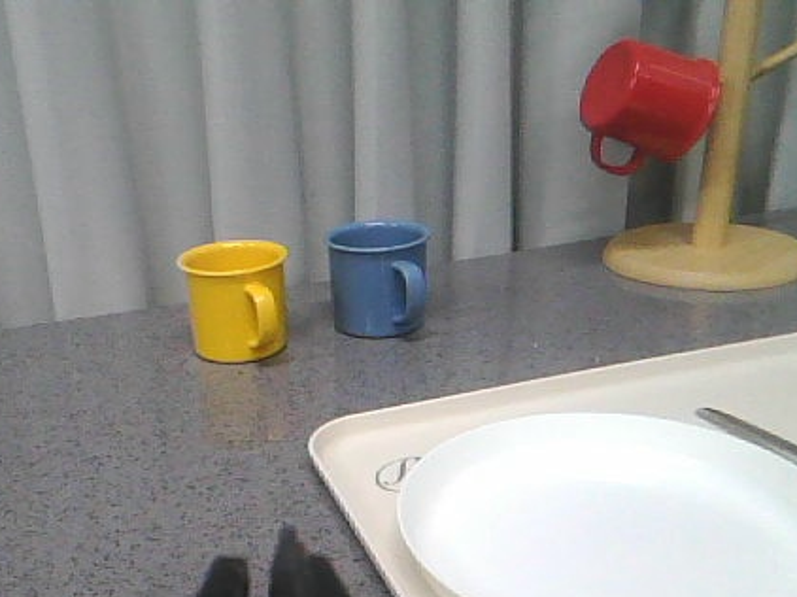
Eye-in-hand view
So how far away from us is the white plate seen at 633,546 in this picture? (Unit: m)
0.405 m
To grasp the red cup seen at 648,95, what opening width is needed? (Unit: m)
0.091 m
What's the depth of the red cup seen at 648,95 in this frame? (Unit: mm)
650 mm
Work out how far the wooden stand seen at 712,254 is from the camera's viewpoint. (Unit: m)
0.732 m
